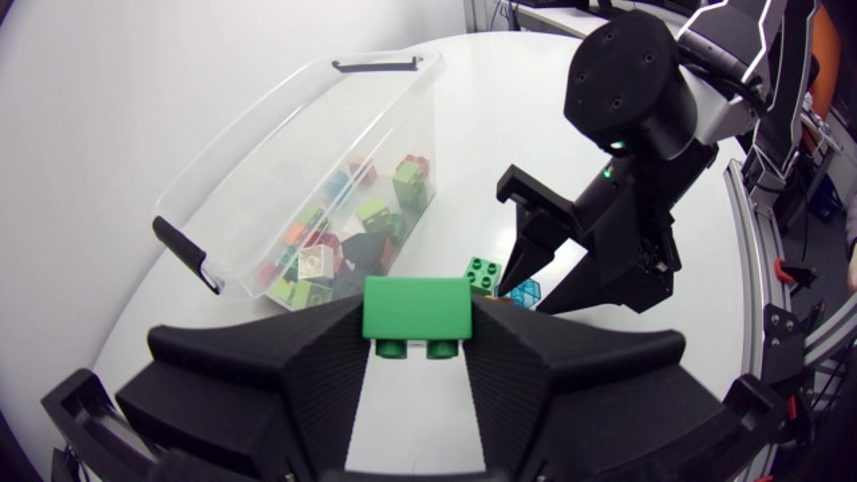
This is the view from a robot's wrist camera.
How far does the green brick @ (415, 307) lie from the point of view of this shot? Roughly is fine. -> 3 in
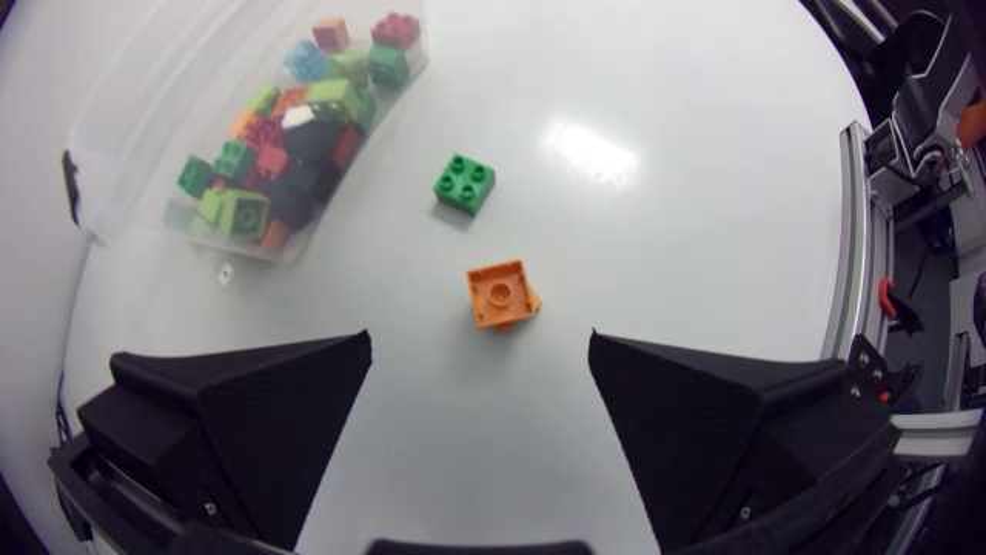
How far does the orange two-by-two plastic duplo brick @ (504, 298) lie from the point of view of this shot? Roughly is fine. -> 7 in
